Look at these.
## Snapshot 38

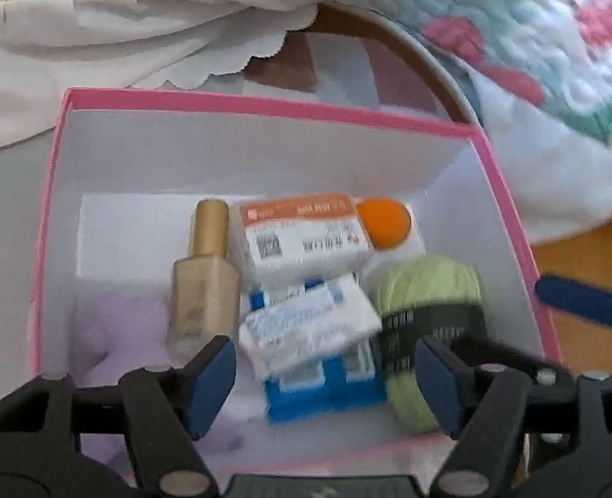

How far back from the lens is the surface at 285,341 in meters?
0.285 m
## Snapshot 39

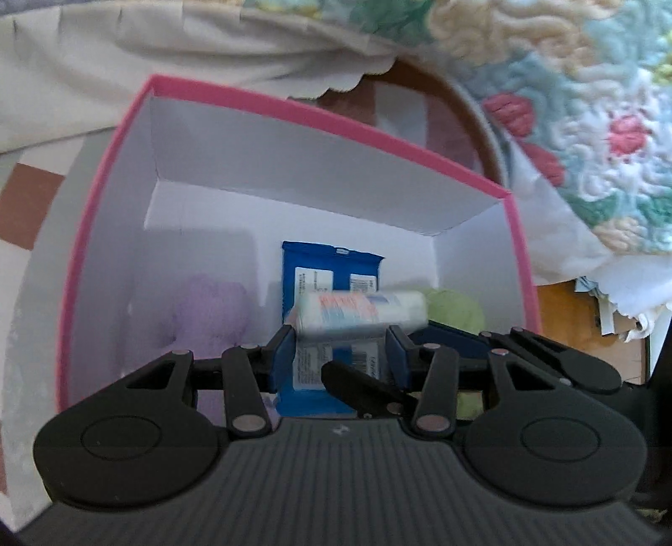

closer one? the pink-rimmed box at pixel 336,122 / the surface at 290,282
The pink-rimmed box at pixel 336,122
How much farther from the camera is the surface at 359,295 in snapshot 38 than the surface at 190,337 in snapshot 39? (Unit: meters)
0.142 m
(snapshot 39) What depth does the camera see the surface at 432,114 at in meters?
0.259 m
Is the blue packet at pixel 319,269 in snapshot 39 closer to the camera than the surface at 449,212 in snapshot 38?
Yes
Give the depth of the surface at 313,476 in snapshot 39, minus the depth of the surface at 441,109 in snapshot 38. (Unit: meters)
-0.299 m
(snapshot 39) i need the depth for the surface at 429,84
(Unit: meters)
0.232 m
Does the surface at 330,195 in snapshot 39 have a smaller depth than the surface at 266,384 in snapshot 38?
Yes
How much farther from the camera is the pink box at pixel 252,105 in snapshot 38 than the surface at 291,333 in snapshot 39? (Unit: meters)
0.140 m
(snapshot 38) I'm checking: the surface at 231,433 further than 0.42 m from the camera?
No
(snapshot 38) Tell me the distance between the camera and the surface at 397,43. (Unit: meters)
0.318 m
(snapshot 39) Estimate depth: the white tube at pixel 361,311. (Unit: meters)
0.154 m
